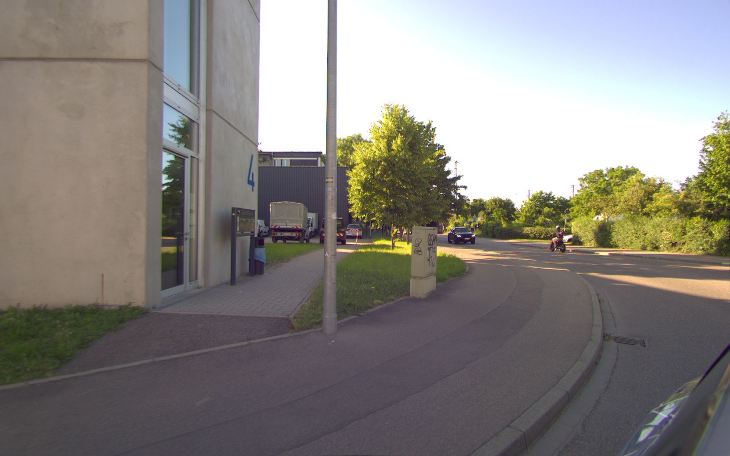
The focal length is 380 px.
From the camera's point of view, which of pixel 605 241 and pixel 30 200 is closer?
pixel 30 200

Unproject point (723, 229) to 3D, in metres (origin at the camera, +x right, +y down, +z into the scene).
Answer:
(18.94, 0.30, 19.68)

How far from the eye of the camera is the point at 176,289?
262 inches

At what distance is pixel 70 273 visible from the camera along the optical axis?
17.5 feet

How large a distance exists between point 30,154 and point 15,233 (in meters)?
1.11

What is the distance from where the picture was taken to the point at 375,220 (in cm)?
1901

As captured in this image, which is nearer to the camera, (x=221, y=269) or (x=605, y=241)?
(x=221, y=269)

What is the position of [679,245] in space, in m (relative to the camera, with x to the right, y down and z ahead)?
(19.18, 1.27, 22.69)

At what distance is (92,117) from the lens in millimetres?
5372

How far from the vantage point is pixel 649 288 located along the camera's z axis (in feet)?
30.7

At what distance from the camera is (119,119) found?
538 centimetres

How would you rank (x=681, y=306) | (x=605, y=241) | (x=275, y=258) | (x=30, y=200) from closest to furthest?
(x=30, y=200) → (x=681, y=306) → (x=275, y=258) → (x=605, y=241)

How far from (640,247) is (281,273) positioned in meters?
25.7

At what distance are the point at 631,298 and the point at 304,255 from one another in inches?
425

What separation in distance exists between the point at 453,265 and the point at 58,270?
9.62 meters

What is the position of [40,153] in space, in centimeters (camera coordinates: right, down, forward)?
(-453, -95, 535)

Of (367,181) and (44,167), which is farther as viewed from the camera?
(367,181)

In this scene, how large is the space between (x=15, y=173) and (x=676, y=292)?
13.0 metres

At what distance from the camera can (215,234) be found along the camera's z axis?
785cm

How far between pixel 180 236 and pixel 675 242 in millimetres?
27546

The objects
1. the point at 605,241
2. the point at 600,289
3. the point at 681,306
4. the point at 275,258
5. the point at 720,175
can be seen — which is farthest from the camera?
the point at 605,241

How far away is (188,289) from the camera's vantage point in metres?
7.05

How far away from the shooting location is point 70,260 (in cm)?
535
